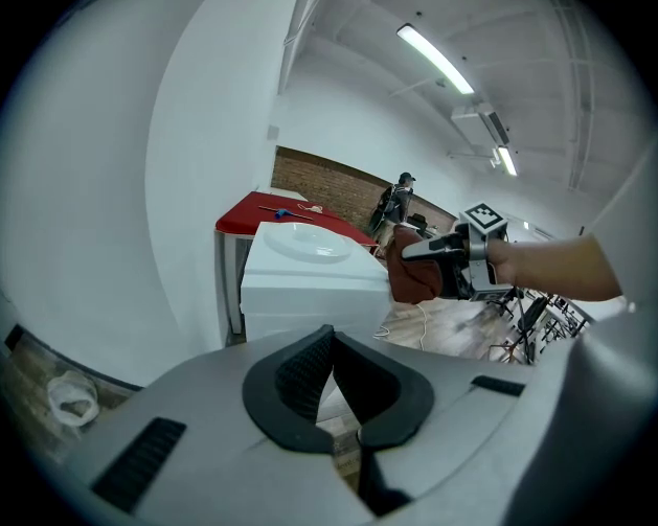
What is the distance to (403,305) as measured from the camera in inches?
60.56

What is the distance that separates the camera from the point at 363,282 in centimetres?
24.7

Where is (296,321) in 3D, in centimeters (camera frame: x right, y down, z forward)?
(-4.5, 8.1, 20.9)

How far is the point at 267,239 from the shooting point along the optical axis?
0.266 metres

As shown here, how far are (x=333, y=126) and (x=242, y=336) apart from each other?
2675mm

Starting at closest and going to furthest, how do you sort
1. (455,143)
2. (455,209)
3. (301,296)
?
(301,296) → (455,143) → (455,209)

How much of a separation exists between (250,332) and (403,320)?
1.458 m

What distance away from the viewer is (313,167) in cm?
219.5

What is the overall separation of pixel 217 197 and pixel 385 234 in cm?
230.9

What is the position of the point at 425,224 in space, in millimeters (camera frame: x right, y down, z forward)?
(1948, -779, 2853)

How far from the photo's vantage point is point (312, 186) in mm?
2345

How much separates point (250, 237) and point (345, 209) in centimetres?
235.2

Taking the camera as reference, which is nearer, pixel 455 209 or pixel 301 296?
pixel 301 296

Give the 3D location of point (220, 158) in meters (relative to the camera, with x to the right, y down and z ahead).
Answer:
(-0.376, -0.357, 0.419)

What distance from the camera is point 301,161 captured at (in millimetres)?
2108

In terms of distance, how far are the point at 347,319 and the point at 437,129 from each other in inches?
154.94

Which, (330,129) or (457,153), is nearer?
(330,129)

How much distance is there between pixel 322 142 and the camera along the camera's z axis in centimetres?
193.4

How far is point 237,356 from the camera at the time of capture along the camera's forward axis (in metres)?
0.066

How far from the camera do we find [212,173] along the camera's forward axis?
0.394m

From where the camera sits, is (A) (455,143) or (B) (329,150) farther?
(A) (455,143)

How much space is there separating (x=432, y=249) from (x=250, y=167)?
52.94 inches

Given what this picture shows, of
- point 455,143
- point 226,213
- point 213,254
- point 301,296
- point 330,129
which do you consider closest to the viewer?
point 301,296
